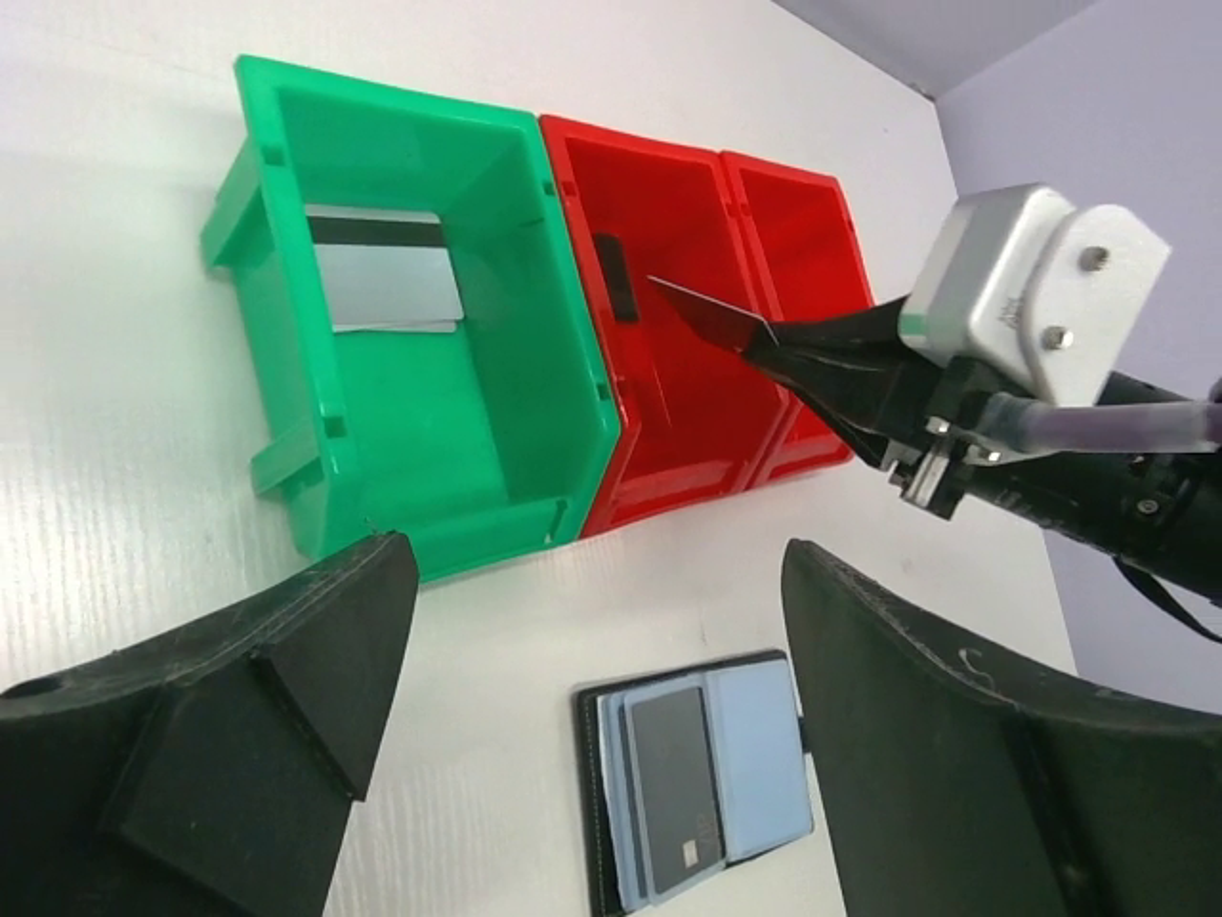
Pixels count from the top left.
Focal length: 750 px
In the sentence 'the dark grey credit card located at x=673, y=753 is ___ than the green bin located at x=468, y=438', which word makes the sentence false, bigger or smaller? bigger
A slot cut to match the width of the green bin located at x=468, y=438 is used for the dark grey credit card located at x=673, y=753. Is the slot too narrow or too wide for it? too wide
